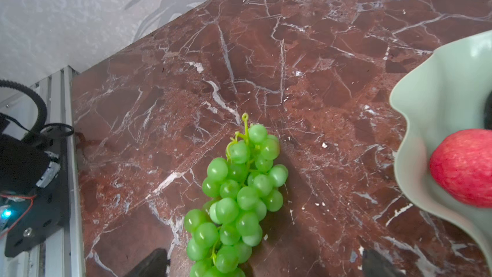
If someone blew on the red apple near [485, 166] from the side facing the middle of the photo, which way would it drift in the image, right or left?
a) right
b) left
a
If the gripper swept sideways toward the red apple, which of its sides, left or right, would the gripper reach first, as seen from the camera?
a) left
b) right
a
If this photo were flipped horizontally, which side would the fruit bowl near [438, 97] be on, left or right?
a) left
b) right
a
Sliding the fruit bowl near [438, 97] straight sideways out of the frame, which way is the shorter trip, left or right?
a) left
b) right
b
